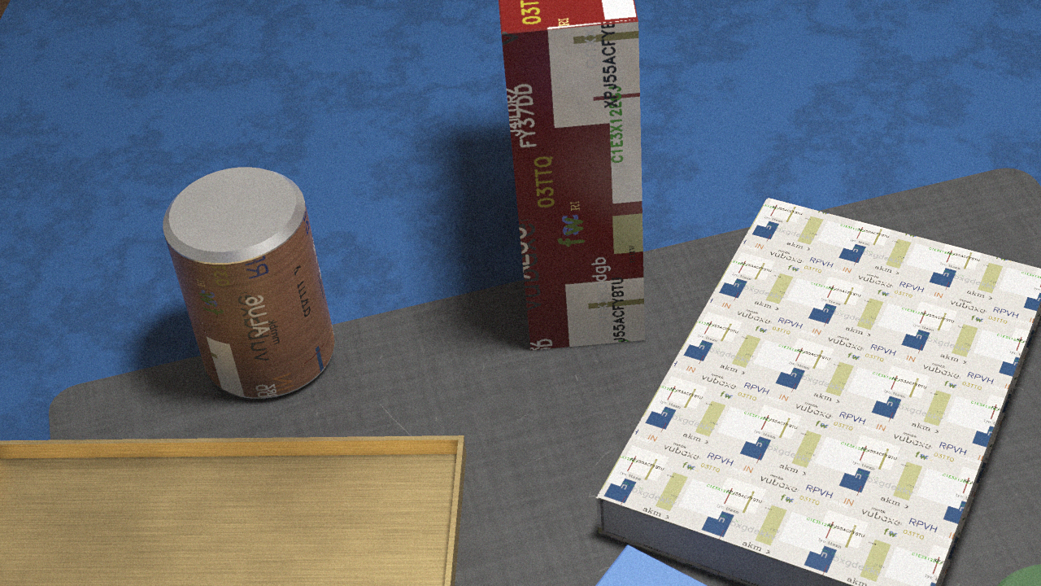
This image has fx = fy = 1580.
<question>Can the hand, opened 0.1 metres, get around the can? Answer yes or no.</question>
<answer>yes</answer>
<question>How far apart are the box at 577,167 and the can at 250,281 in real space, point to point in m?</question>
<answer>0.175 metres</answer>
<question>Compute the depth of the box at 577,167 in camera coordinates. (Unit: m)</question>
<answer>0.792 metres</answer>
